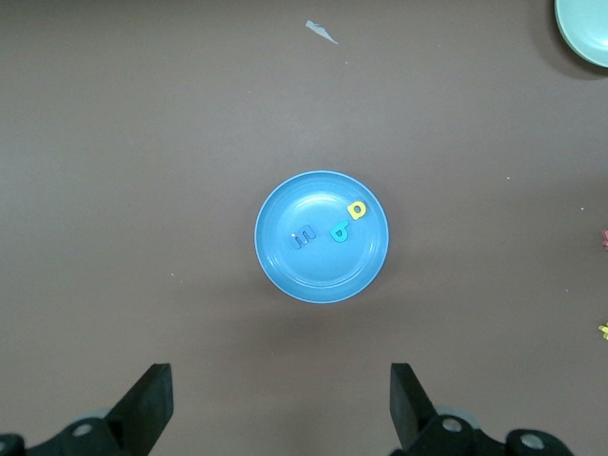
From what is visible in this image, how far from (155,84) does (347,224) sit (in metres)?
0.355

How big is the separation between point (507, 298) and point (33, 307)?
2.471 ft

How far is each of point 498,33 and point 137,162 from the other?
0.569 meters

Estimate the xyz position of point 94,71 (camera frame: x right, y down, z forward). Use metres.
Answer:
(-0.314, -0.235, 0.553)

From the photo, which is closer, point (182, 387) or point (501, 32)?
point (501, 32)

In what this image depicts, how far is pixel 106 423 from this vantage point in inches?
4.29

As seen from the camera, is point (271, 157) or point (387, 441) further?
point (387, 441)

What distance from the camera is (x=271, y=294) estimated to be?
0.581 metres

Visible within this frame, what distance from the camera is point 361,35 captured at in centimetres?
54.0

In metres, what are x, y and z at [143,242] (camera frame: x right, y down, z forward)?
(-0.250, 0.022, 0.577)

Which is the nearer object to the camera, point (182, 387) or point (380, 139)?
point (380, 139)

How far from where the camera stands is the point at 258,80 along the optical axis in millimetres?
549

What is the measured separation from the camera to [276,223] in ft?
1.830

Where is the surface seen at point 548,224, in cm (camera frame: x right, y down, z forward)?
(37.4, -0.6, 56.1)

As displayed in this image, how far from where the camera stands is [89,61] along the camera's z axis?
55.2 cm

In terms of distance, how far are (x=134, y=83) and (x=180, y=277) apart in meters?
0.301

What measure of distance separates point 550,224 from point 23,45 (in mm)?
837

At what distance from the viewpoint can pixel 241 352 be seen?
591 mm

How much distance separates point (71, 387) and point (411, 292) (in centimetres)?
57.6

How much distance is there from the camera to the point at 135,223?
1.885ft

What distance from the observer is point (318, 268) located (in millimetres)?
565
